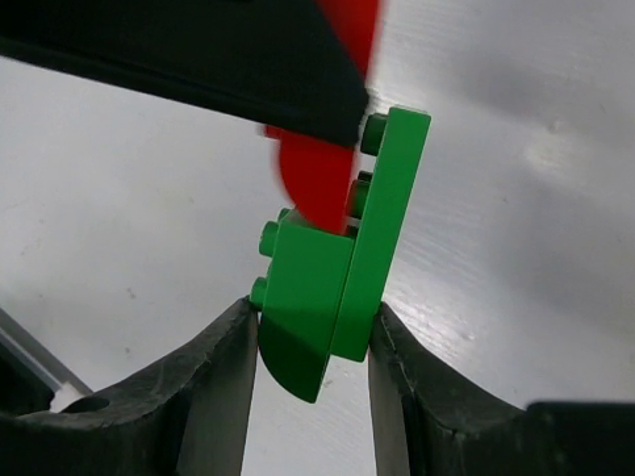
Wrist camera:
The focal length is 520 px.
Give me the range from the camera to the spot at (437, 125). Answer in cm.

25.9 centimetres

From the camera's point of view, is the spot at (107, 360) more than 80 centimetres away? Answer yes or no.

no

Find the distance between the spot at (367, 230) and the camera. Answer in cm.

11.5 centimetres

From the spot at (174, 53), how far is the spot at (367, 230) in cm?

5.3 centimetres

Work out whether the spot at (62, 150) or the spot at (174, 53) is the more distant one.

the spot at (62, 150)

